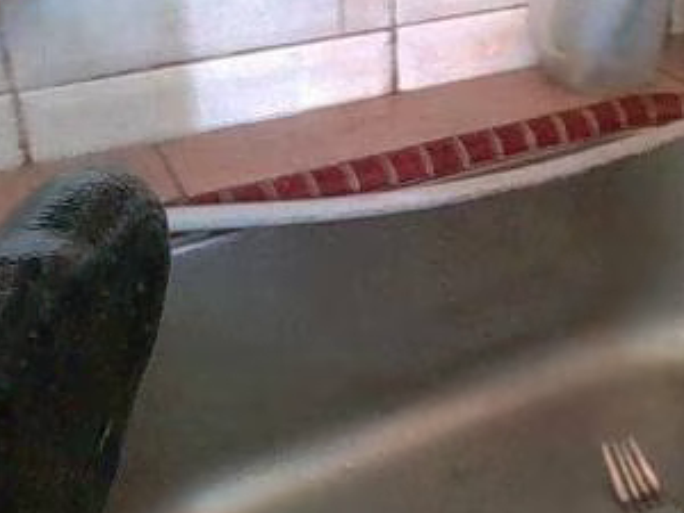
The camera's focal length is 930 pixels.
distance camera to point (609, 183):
18 in
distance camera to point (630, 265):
19 in
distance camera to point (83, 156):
17 in
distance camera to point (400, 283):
17 in
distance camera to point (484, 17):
19 in
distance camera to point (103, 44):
16 in
